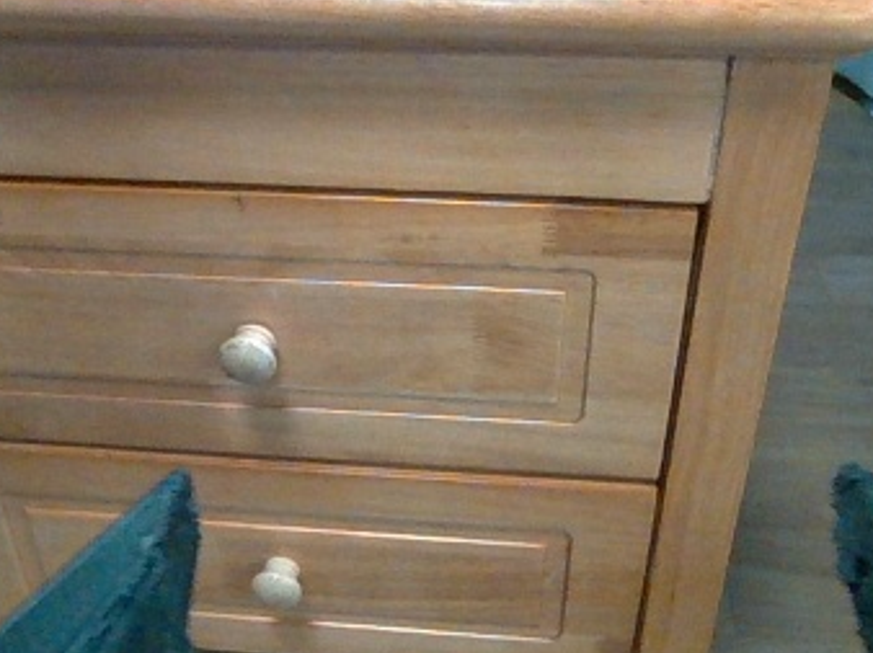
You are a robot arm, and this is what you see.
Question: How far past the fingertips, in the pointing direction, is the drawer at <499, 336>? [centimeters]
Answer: 29.1 cm.

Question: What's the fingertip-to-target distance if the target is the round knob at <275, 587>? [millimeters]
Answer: 448 mm.

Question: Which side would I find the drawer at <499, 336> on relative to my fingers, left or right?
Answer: Right.

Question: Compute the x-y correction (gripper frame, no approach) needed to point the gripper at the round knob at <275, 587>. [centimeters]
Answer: 8.1 cm left / 33.0 cm down.

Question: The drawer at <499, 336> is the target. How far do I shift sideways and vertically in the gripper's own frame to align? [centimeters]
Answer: 2.6 cm right / 17.7 cm down.

